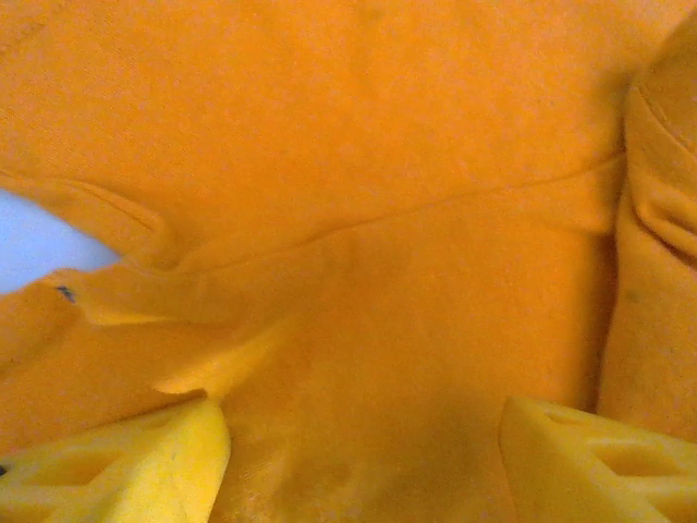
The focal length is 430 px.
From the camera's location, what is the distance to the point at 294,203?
10.1cm

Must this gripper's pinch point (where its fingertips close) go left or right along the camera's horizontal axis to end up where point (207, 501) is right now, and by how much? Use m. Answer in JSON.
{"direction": "left", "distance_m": 0.031}

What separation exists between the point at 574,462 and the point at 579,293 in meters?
0.062

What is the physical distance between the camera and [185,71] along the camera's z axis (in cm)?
10.2

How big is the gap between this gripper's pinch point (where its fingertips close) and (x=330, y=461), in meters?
0.012

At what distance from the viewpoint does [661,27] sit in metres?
0.137

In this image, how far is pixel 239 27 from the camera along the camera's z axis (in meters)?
0.106

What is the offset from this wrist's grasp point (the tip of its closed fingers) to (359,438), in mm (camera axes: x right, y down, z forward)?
(1, 6, 5)

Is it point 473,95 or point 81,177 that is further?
point 473,95

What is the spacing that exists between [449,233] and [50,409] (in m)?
0.097

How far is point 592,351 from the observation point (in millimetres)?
114

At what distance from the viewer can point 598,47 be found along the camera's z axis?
13.1 centimetres

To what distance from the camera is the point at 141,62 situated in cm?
10.0

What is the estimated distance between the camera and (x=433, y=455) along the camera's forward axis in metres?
0.102

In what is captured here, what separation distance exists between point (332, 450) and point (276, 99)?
0.084 metres

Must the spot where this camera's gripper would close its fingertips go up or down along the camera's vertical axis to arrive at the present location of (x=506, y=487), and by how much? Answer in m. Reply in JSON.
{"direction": "down", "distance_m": 0.021}

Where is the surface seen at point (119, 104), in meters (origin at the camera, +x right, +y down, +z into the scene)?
(-0.053, -0.036, 0.097)

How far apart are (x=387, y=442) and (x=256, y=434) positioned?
0.030 meters

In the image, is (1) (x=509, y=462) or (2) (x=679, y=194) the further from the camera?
(2) (x=679, y=194)

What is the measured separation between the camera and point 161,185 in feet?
0.315

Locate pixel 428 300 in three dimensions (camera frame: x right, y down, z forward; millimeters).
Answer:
(20, 10, 107)

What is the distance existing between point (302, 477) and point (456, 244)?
0.066 meters

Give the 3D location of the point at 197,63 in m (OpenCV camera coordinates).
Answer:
(-0.037, -0.048, 0.102)
